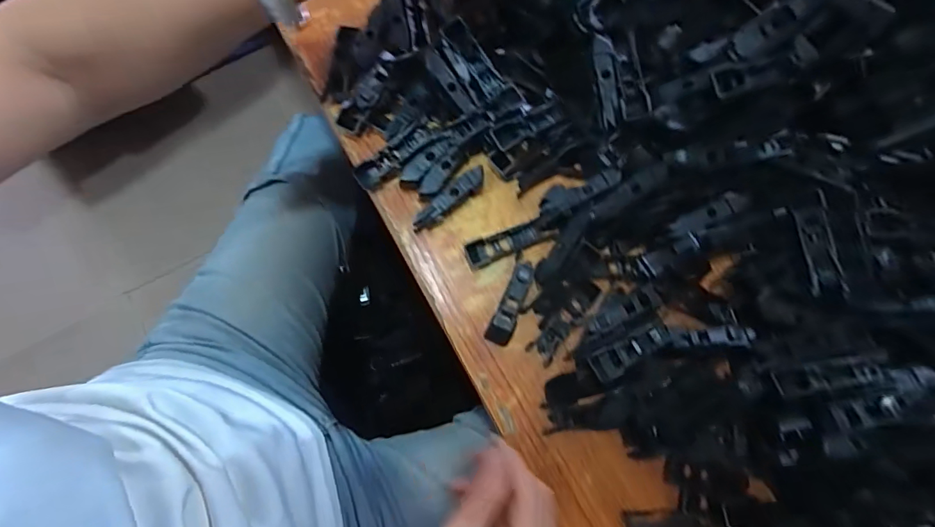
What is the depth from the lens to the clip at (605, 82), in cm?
32.9
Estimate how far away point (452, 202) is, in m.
0.34
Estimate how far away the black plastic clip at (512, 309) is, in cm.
33.5
